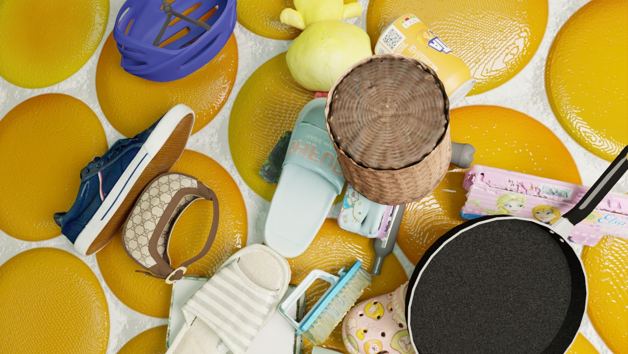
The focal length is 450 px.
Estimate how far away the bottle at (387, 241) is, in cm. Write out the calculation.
Edges: (397, 205), (373, 275)
True size across the line of sight ≈ 10.8 cm
Apparent size = sqrt((397 - 373)^2 + (275 - 205)^2) = 74 px
Depth = focal length * true size / apparent size = 450 * 10.8 / 74 = 65.7 cm
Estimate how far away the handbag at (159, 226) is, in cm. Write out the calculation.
Edges: (194, 177), (138, 272)
True size across the line of sight ≈ 17.1 cm
Apparent size = sqrt((194 - 138)^2 + (272 - 177)^2) = 110 px
Depth = focal length * true size / apparent size = 450 * 17.1 / 110 = 70.0 cm
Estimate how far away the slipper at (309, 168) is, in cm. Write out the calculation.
Edges: (326, 98), (280, 254)
True size across the line of sight ≈ 23.9 cm
Apparent size = sqrt((326 - 280)^2 + (254 - 98)^2) = 163 px
Depth = focal length * true size / apparent size = 450 * 23.9 / 163 = 66.0 cm
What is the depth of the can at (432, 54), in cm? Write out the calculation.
Edges: (385, 28), (470, 90)
True size across the line of sight ≈ 15.4 cm
Apparent size = sqrt((470 - 385)^2 + (90 - 28)^2) = 105 px
Depth = focal length * true size / apparent size = 450 * 15.4 / 105 = 66.0 cm
